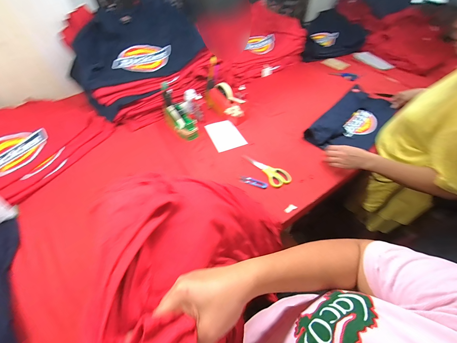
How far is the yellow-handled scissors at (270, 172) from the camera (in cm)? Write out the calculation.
Edges: (246, 160), (291, 176)
True size across the line of sight ≈ 16.4 cm
Size in the image = √((291 - 246)² + (176 - 160)²) = 48 px
Focal length ≈ 200 px
Distance = focal length · true size / size in the image = 200 · 16.4 / 48 = 68.3 cm
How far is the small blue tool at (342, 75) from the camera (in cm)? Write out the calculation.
Edges: (330, 73), (357, 78)
True size across the line of sight ≈ 15.1 cm
Size in the image = √((357 - 330)² + (78 - 73)²) = 27 px
Distance = focal length · true size / size in the image = 200 · 15.1 / 27 = 111.9 cm
